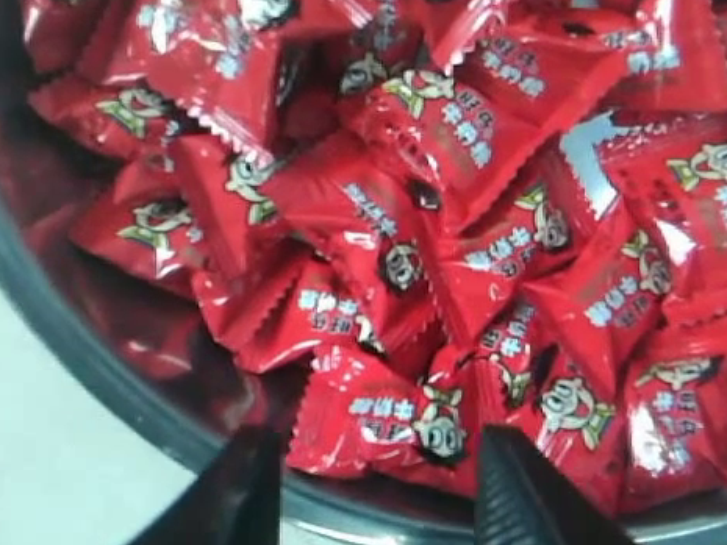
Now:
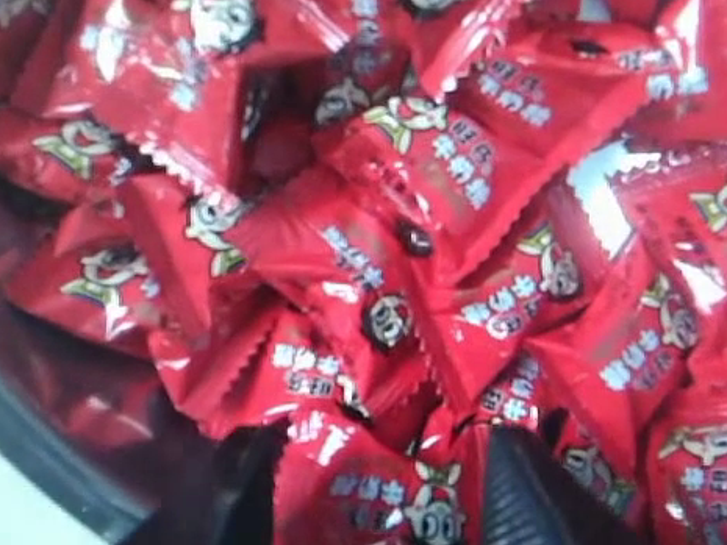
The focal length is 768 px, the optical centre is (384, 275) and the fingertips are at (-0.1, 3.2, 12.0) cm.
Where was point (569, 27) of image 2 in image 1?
[562, 12]
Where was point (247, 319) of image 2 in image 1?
[277, 266]
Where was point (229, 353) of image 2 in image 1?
[260, 296]
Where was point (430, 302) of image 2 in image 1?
[438, 250]
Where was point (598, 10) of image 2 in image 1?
out of view
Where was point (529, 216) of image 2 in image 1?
[525, 176]
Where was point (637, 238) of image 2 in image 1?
[620, 199]
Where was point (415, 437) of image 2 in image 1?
[423, 370]
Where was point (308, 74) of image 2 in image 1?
[334, 49]
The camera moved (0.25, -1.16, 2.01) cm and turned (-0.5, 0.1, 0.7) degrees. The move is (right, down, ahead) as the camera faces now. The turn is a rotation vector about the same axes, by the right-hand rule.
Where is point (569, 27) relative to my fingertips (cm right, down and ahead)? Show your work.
Match in image 1: (562, 12)
Lens distortion: small
Corrected for the turn = (562, 12) rotated by (0.5, -0.1, -0.7) degrees = (558, 2)
Disparity in y = 2 − 27 = -25 px
Pixels from centre = 2 − 275 = -273 px
Depth = (focal length × move down − pixels from centre × move ahead) / disparity = (768 × (-1.16) − (-273) × 2.01) / (-25) = (-890.88 − (-548.73)) / (-25) = -342.15 / (-25) = 13.7 cm
Right of the camera = (x − centre x) × depth / focal length = (569 − 384) × 13.7 / 768 = 3.3 cm
Down from the camera = (y − centre y) × depth / focal length = (27 − 275) × 13.7 / 768 = -4.4 cm
Offset = (right, down, depth) − fingertips = (3.3, -4.4, 13.7) − (-0.1, 3.2, 12.0) = (3.4, -7.6, 1.7) cm
If I closed now, would that point be between the fingertips? no
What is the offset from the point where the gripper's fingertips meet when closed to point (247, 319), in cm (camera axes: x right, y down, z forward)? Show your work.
Match in image 1: (277, 266)
Lens distortion: small
Corrected for the turn = (277, 266) rotated by (0.5, -0.1, -0.7) degrees = (275, 261)
Disparity in y = 261 − 319 = -58 px
Pixels from centre = 261 − 275 = -14 px
Depth = (focal length × move down − pixels from centre × move ahead) / disparity = (768 × (-1.16) − (-14) × 2.01) / (-58) = (-890.88 − (-28.14)) / (-58) = -862.74 / (-58) = 14.9 cm
Right of the camera = (x − centre x) × depth / focal length = (247 − 384) × 14.9 / 768 = -2.7 cm
Down from the camera = (y − centre y) × depth / focal length = (319 − 275) × 14.9 / 768 = 0.9 cm
Offset = (right, down, depth) − fingertips = (-2.7, 0.9, 14.9) − (-0.1, 3.2, 12.0) = (-2.6, -2.3, 2.9) cm
If I closed now, would that point be between the fingertips? no
